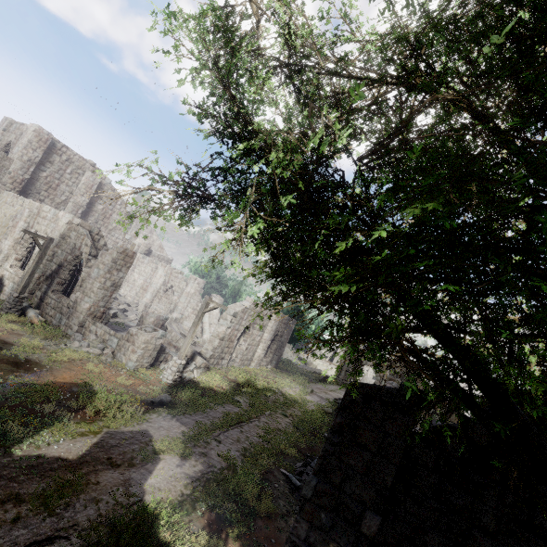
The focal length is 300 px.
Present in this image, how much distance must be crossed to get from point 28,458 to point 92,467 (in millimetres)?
1355

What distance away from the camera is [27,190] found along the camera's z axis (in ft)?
85.5

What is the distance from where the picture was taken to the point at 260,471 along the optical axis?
33.9 ft

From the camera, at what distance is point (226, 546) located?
662cm

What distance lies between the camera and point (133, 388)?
12.8m

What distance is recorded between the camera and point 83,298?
1726cm

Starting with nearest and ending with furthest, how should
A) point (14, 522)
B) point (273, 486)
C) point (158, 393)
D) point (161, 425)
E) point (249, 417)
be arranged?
1. point (14, 522)
2. point (273, 486)
3. point (161, 425)
4. point (158, 393)
5. point (249, 417)

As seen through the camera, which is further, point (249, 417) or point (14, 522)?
point (249, 417)

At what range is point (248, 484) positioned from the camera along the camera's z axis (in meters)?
8.93

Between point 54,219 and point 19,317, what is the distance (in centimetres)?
795

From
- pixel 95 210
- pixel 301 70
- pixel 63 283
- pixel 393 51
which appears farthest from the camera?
pixel 95 210

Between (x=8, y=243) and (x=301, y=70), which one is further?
(x=8, y=243)

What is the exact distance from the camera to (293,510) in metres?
8.83

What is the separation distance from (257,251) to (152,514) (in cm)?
650

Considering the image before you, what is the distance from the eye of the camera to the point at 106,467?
7.45 m

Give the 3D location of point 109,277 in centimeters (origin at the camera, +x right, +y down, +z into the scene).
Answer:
(-952, 29, 1753)

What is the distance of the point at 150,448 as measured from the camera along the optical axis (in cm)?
892

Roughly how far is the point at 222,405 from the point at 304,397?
37.6 feet

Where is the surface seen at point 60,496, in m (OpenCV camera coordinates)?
(-4.31, 4.54, 5.99)

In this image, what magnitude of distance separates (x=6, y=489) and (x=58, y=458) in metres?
1.33

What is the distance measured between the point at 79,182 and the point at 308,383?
3059cm

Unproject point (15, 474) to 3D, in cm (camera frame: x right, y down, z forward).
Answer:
(-543, 424, 626)

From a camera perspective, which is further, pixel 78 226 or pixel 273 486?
pixel 78 226
